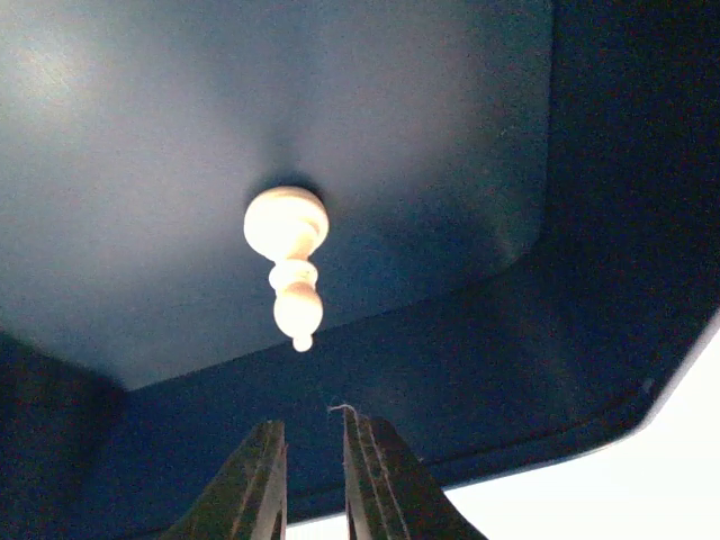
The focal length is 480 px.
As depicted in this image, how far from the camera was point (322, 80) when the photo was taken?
0.306 feet

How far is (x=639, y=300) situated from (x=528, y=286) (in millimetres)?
53

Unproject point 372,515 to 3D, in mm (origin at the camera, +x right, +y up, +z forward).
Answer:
(2, -33, 64)

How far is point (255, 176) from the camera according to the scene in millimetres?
108

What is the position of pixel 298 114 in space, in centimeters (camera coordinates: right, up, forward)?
(-1.3, 3.2, 9.8)

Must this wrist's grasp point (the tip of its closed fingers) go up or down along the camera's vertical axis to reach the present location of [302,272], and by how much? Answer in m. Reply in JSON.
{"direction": "up", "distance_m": 0.034}

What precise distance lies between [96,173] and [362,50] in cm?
6.1

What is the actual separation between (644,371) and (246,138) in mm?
90

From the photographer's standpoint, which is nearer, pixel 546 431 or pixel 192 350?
pixel 546 431

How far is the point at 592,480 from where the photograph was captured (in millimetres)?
330

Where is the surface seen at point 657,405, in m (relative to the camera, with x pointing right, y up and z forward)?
(0.055, -0.025, 0.094)

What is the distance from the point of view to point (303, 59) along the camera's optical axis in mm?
89

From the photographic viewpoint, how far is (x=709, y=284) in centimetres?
6.8

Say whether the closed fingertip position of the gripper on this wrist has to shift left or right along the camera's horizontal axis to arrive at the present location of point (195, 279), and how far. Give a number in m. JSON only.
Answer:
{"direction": "left", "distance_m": 0.040}

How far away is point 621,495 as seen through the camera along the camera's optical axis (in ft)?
1.056

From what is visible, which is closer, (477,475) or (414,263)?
(477,475)

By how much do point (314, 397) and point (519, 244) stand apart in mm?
75

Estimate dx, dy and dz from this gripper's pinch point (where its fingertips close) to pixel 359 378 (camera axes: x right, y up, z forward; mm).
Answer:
(6, 2, 49)

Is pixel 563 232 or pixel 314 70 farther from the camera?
pixel 563 232

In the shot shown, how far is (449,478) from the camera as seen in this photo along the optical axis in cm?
12.1

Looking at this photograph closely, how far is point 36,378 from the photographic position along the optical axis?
0.153 meters

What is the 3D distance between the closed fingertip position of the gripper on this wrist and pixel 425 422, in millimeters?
44

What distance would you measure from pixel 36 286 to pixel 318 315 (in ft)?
0.269

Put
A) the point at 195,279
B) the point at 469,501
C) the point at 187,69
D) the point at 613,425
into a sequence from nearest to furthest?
the point at 187,69 < the point at 613,425 < the point at 195,279 < the point at 469,501

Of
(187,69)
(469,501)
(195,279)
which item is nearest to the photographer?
(187,69)

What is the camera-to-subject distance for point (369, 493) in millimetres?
68
